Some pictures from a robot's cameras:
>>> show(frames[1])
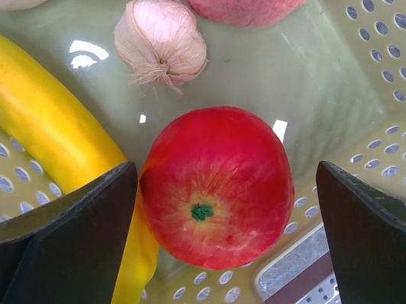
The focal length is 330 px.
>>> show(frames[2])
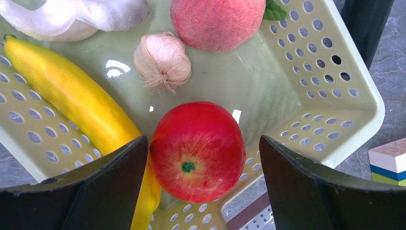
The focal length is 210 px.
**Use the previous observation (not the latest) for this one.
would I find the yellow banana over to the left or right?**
left

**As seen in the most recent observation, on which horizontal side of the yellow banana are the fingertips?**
right

